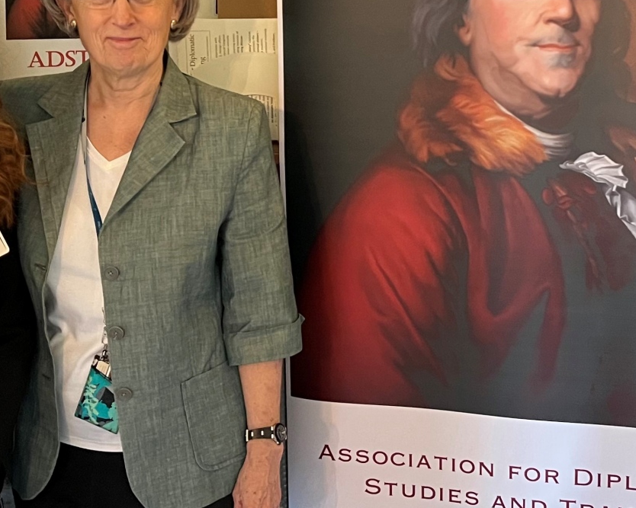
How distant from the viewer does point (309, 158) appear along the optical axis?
182cm

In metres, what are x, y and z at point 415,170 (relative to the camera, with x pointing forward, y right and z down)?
(1.77, 0.18, -0.15)

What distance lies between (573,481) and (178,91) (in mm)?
1001

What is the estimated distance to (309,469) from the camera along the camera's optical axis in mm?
1951

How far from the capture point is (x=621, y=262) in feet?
5.62

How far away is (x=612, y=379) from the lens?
176cm

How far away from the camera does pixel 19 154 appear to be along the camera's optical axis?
157 centimetres

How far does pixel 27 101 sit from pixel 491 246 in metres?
0.85

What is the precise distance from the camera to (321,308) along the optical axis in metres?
1.87

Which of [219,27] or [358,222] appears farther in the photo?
[219,27]

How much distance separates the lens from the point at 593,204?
1.70 meters

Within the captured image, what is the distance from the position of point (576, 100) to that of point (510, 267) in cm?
32

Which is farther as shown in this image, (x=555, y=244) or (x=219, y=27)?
(x=219, y=27)

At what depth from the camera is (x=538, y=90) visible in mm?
1668

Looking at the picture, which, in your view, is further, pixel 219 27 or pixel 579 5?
pixel 219 27

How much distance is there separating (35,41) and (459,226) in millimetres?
1123

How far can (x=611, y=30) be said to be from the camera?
162 centimetres

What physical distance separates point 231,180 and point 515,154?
0.51 m

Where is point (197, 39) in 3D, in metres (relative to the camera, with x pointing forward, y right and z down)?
(2.29, -0.28, -0.51)

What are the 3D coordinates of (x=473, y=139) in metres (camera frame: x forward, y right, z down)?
(1.73, 0.28, -0.21)

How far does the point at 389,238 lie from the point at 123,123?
0.53 m
